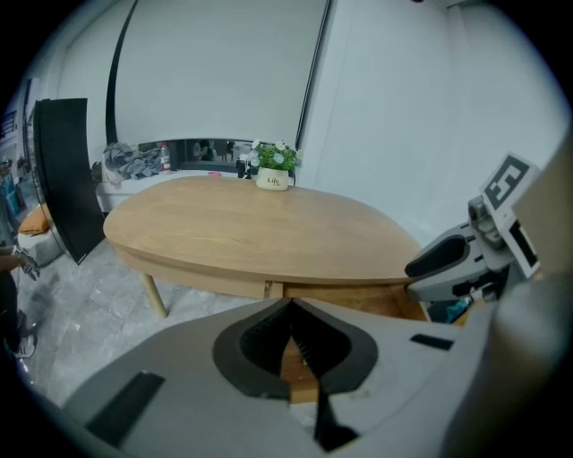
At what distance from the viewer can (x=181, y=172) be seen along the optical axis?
31.83 inches

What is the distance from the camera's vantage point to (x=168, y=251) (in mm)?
170

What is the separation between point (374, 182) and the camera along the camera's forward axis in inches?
29.29

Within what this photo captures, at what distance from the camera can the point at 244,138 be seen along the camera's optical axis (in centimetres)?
70.3

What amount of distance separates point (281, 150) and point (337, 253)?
37.4 cm

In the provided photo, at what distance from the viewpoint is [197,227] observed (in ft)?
0.767

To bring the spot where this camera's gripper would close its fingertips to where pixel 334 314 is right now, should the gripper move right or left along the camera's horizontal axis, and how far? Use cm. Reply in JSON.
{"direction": "right", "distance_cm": 2.2}

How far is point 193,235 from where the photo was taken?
0.699 feet

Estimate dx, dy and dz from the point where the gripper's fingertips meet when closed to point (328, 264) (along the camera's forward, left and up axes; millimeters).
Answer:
(109, -59, -5)

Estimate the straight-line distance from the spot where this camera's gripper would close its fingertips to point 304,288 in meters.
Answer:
0.183

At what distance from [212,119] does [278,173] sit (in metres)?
0.665

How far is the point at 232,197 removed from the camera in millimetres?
381

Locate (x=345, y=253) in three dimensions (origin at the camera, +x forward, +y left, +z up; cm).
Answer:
(25.2, -11.1, -4.7)

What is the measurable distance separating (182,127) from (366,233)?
1.195m

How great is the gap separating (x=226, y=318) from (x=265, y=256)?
14.6cm

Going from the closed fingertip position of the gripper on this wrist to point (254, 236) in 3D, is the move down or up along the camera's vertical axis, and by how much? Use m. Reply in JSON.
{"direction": "up", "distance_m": 0.041}

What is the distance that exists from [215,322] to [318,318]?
5.9 centimetres

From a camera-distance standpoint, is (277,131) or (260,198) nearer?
(260,198)

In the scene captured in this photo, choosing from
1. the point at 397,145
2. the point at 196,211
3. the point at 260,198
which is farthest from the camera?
the point at 397,145

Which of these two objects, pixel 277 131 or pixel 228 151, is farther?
pixel 228 151

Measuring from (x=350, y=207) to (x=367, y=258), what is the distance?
316 millimetres

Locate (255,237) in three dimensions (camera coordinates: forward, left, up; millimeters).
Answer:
(244, 60, -14)

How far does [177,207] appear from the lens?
0.911 ft

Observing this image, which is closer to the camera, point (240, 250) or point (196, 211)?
point (240, 250)

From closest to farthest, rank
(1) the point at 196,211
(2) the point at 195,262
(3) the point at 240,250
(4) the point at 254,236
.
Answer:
(2) the point at 195,262, (3) the point at 240,250, (4) the point at 254,236, (1) the point at 196,211

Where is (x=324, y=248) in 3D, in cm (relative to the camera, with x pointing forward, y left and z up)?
(25.4, -7.0, -3.6)

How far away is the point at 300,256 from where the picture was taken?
22.4cm
